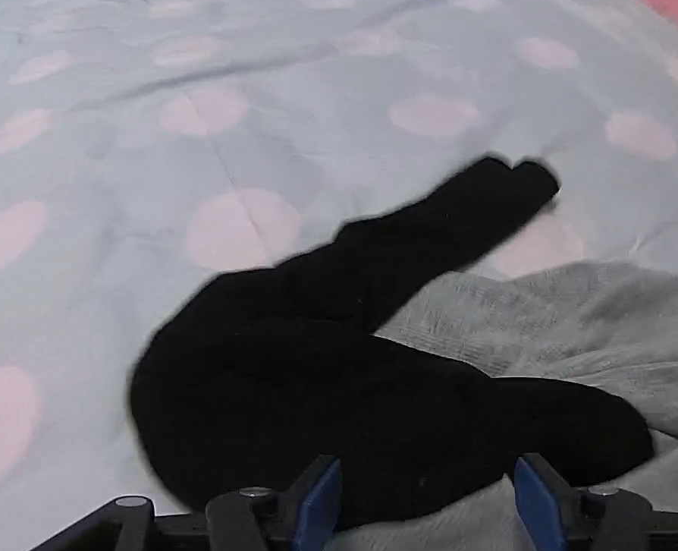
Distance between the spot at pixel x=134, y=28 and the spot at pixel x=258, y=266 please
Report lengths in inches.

17.0 inches

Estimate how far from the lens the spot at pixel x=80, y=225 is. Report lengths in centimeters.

It's roughly 34.8 centimeters from the lens.

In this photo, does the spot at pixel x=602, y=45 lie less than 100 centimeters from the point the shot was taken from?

yep

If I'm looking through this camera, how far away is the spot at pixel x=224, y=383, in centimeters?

I'd estimate 24.5 centimeters.

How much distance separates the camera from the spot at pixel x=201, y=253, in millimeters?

326 millimeters, roughly.

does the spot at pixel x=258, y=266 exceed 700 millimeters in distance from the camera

nope

